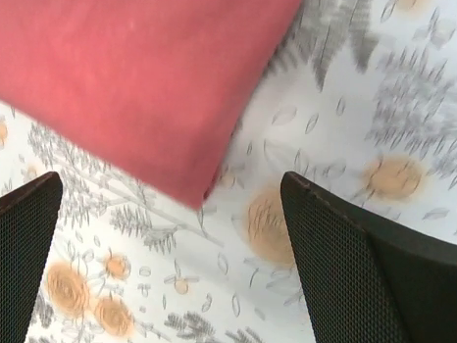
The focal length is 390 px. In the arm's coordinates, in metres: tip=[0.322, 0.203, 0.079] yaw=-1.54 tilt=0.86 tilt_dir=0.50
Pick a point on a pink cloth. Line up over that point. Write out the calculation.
Pink cloth: at (125, 16)
Where the gripper would land: (225, 154)
Offset right in the picture ≈ -0.059 m
Offset up in the picture ≈ 0.075 m
Picture right, in the arm's axes = (cos(yaw), sin(yaw)) = (cos(-1.54), sin(-1.54)) = (0.031, -1.000)
Picture up, in the arm's axes = (-sin(yaw), cos(yaw)) = (1.000, 0.031)
Move = offset right × picture right + offset up × picture up = -0.059 × (0.031, -1.000) + 0.075 × (1.000, 0.031) = (0.073, 0.061) m
Target = tip + move = (0.322, 0.203) + (0.073, 0.061) = (0.395, 0.264) m
Length of the move = √(0.073² + 0.061²) = 0.095 m
Lined up already (within 0.02 m)? 0.095 ≥ 0.02, so no
